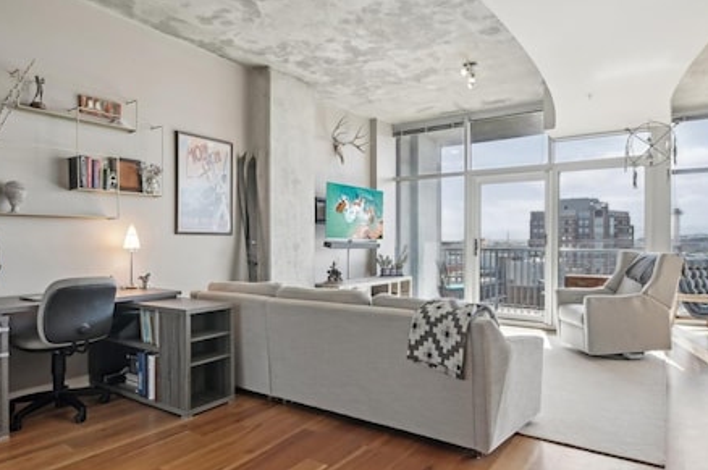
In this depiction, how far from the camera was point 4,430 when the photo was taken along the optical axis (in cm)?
260

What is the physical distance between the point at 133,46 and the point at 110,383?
2.69m

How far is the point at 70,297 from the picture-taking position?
278cm

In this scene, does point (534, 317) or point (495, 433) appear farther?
point (534, 317)

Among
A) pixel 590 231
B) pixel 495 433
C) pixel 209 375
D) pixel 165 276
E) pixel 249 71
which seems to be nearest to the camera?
pixel 495 433

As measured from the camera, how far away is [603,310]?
164 inches

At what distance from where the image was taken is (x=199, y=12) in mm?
3773

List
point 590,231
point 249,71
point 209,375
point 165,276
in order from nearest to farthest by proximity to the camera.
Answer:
point 209,375
point 165,276
point 249,71
point 590,231

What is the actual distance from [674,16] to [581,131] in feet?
9.49

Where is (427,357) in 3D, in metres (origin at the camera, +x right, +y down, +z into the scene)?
(0.38, 0.64, 2.39)

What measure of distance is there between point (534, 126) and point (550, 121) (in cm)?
96

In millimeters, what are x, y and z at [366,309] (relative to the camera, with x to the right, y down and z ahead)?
(73, 430, 2676)

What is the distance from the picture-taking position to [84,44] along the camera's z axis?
11.9ft

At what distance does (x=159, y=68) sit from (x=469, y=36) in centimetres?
270

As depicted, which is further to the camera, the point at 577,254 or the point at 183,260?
the point at 577,254

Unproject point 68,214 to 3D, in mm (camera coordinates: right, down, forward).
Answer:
(-2080, -149, 3497)

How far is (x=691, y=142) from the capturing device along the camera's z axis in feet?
19.0

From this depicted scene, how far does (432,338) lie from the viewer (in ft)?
7.79

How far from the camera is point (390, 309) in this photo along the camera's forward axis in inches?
103

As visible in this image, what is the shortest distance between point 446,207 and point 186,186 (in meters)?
3.93

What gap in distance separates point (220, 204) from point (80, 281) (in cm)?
198

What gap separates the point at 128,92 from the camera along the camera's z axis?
3.91 metres

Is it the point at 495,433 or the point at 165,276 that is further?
the point at 165,276
